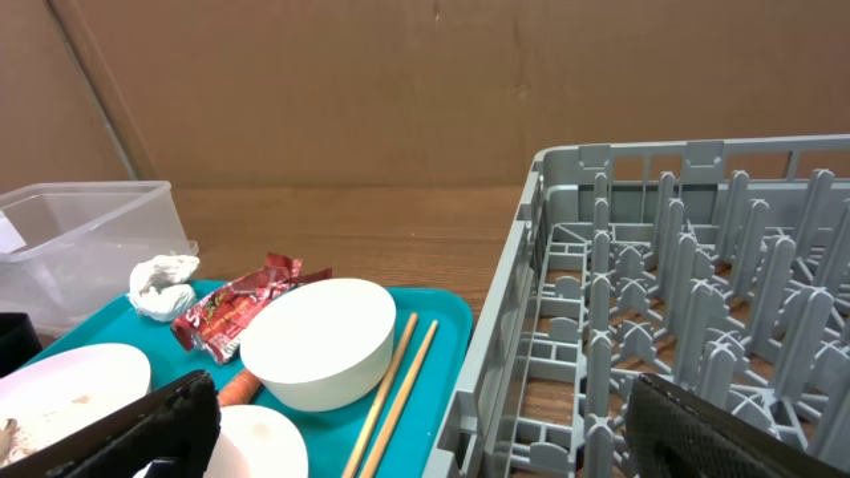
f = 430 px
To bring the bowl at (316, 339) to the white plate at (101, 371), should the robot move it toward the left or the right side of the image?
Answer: left
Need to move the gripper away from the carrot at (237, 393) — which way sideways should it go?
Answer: right
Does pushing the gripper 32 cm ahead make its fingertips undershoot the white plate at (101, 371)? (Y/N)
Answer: N
